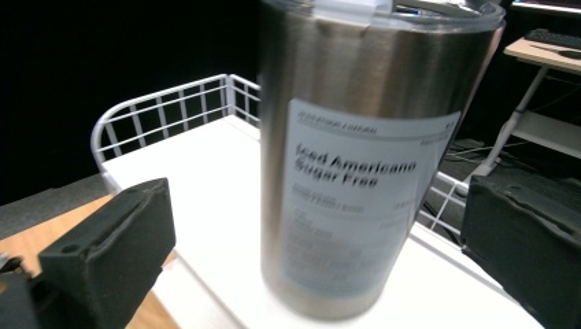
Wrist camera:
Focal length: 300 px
I need to know: is the point at (374, 267) nearer the camera than the tumbler @ (362, 158) is? Reply YES or NO. NO
What is the direct line distance between the point at (477, 284) and the tumbler @ (362, 158)? About 6.6 in
From the camera's point of view, which is nearer: the point at (328, 284) or the point at (366, 108)? The point at (366, 108)
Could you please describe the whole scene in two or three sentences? A shiny metal tumbler with a clear lid and a printed label stands on a white surface bordered by a white wire rail. Dark gripper fingers reach in from both sides of the view. Behind it are a dark backdrop and part of a desk with a keyboard on it.
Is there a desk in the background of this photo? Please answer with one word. Yes
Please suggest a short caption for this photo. Labelled metal tumbler between gripper fingers
